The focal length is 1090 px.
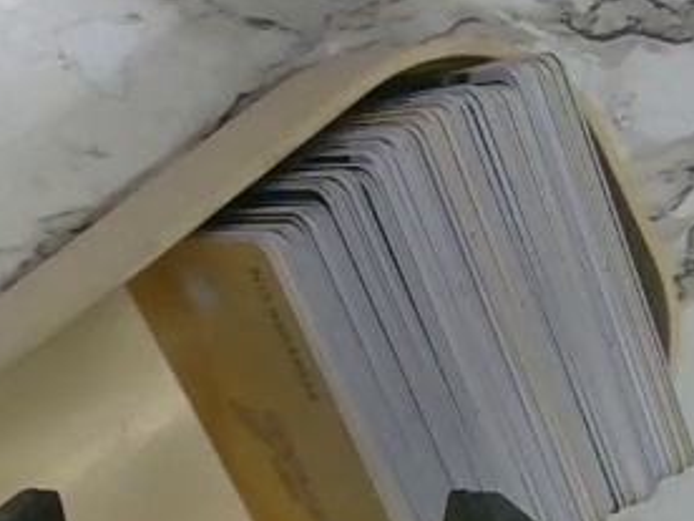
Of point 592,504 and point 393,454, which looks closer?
point 393,454

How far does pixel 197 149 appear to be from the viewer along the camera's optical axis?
8.38 inches

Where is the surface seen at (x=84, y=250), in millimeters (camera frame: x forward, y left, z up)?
(194, 47, 2)

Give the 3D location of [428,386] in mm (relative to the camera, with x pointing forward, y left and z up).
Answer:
(180, -13, -21)

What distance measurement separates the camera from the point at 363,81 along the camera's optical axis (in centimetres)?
18.1

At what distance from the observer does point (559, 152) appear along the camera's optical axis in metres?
0.187

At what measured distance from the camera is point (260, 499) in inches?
8.69

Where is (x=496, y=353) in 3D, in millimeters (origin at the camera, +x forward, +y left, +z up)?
(185, -25, -16)

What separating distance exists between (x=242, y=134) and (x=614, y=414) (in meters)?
0.084

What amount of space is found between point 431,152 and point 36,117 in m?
0.077

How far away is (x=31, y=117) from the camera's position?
0.666 feet

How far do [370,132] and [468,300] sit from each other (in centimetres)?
3.2

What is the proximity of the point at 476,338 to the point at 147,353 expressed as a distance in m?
0.070

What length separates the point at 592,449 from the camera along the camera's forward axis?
7.78 inches

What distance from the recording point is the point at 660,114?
0.887 ft

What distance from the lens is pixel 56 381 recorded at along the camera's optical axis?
0.208 meters

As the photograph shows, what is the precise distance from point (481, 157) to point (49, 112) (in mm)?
82

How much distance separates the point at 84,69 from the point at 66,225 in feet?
0.096

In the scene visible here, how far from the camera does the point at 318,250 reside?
168 millimetres
